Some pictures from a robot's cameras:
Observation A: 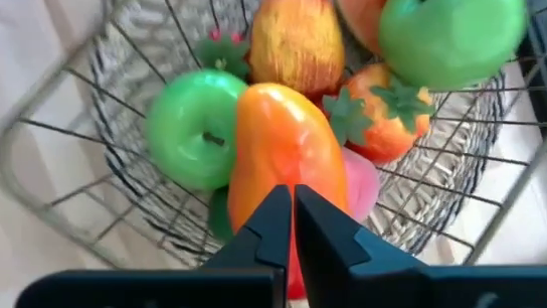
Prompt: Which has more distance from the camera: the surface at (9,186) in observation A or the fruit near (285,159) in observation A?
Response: The surface at (9,186) in observation A.

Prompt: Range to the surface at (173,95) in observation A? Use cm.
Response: 19 centimeters.

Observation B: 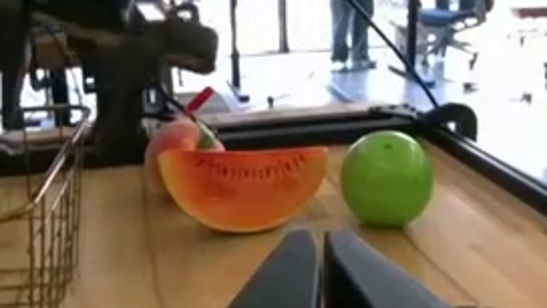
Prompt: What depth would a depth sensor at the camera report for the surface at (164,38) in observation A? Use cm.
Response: 26 centimeters.

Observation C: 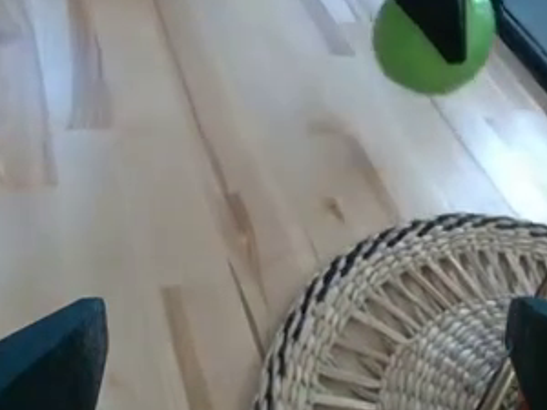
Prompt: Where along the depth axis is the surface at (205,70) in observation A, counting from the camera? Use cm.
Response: 21 centimeters.

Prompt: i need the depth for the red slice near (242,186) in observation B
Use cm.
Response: 55 centimeters.

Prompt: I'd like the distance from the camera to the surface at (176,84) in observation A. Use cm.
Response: 20 centimeters.

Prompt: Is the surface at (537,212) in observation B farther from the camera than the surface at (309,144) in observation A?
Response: Yes.

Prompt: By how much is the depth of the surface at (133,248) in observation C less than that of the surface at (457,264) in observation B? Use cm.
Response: 17 centimeters.

